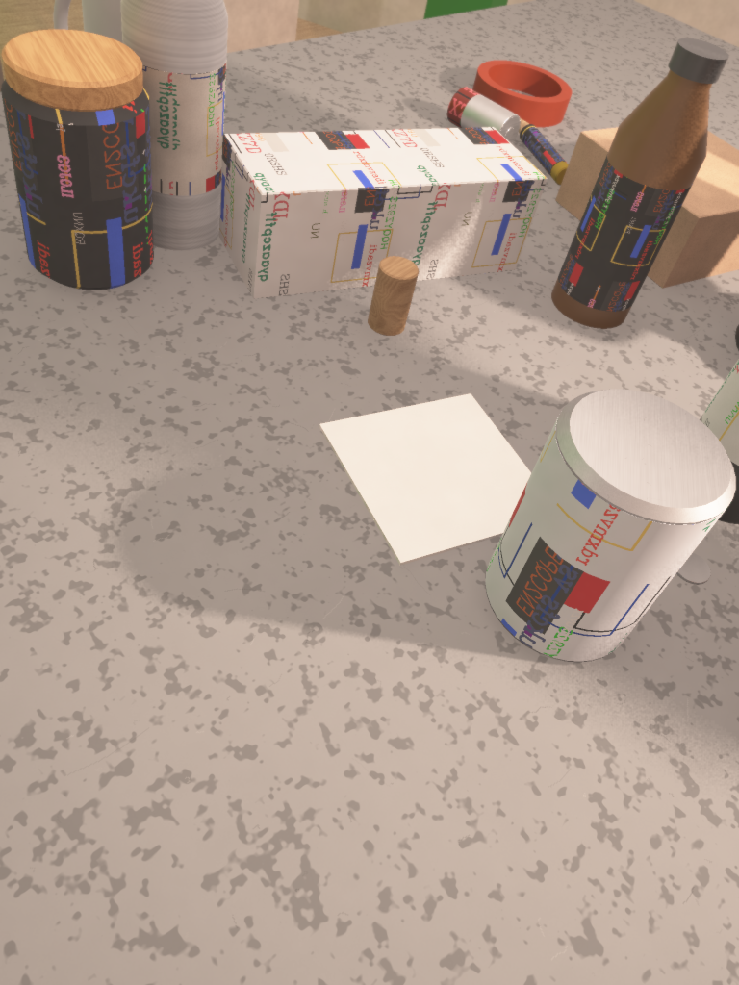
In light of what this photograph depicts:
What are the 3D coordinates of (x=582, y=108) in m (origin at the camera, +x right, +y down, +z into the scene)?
(0.224, -0.405, 0.840)

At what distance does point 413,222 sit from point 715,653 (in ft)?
1.06

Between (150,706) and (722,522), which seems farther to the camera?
(722,522)

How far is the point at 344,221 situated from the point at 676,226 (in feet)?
0.86

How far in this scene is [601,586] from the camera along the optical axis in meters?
0.33

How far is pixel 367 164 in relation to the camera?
511 millimetres

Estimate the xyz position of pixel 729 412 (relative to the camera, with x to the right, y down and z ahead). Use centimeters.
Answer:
(19.0, -4.2, 42.2)

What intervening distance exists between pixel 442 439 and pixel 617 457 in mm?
160

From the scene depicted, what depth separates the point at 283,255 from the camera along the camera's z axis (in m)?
0.50

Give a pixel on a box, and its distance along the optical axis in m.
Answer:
(372, 205), 0.502 m

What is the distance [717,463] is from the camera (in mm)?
316

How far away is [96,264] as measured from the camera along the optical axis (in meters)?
0.48

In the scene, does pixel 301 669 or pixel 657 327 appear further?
pixel 657 327

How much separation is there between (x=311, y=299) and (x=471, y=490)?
184 millimetres

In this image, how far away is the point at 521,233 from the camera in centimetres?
57.3

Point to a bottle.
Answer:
[640,190]

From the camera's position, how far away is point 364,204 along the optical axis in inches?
19.65

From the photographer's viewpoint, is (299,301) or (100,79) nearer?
(100,79)

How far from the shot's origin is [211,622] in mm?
355
